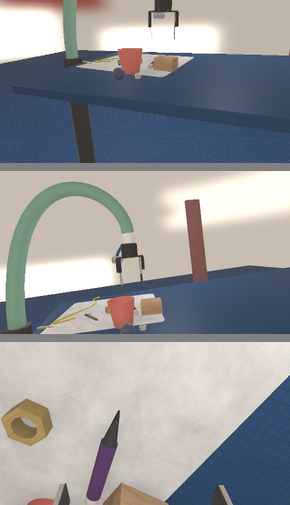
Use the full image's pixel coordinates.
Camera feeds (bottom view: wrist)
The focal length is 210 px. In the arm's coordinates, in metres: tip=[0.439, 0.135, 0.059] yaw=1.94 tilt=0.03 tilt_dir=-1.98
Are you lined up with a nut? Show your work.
Nut: pixel (22, 429)
Where the gripper would land: (137, 417)
Gap right in the image: about -0.119 m
Gap up in the image: about -0.011 m
Image right, in the arm's axes = (cos(yaw), sin(yaw)) = (cos(1.94), sin(1.94)) = (-0.361, 0.933)
Image up, in the arm's axes = (-sin(yaw), cos(yaw)) = (-0.933, -0.361)
Move = gap right * image right + gap up * image up = -0.119 * (-0.361, 0.933) + (-0.011) * (-0.933, -0.361) = (0.053, -0.107) m
Goal = tip + move = (0.439, 0.135) + (0.053, -0.107) = (0.492, 0.028) m
Distance to move = sqrt(0.053^2 + (-0.107)^2) = 0.119 m
Lined up (within 0.02 m)? 0.119 >= 0.02, so no
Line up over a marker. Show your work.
Marker: pixel (103, 463)
Where the gripper would land: (137, 417)
Gap right in the image: about -0.036 m
Gap up in the image: about -0.048 m
Image right, in the arm's axes = (cos(yaw), sin(yaw)) = (cos(1.94), sin(1.94)) = (-0.361, 0.933)
Image up, in the arm's axes = (-sin(yaw), cos(yaw)) = (-0.933, -0.361)
Move = gap right * image right + gap up * image up = -0.036 * (-0.361, 0.933) + (-0.048) * (-0.933, -0.361) = (0.058, -0.016) m
Goal = tip + move = (0.439, 0.135) + (0.058, -0.016) = (0.497, 0.119) m
Distance to move = sqrt(0.058^2 + (-0.016)^2) = 0.060 m
Lined up to begin with (within 0.02 m)? 0.060 >= 0.02, so no
